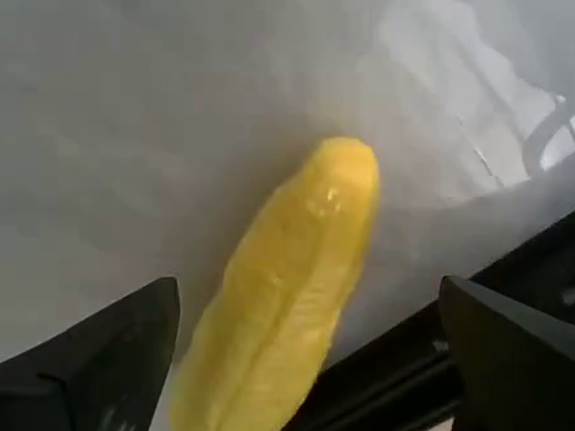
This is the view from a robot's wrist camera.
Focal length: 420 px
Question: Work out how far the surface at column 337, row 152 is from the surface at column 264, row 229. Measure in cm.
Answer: 2.9

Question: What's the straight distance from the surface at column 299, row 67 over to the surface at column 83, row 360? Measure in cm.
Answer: 8.4

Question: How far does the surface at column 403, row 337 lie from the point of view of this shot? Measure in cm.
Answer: 18.9

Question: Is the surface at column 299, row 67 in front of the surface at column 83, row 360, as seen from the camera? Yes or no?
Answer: No.

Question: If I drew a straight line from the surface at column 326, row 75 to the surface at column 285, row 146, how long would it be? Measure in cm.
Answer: 2.3

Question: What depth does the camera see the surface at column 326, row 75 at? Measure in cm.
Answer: 11.2

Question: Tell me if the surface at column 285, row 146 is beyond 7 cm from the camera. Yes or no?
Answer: Yes.

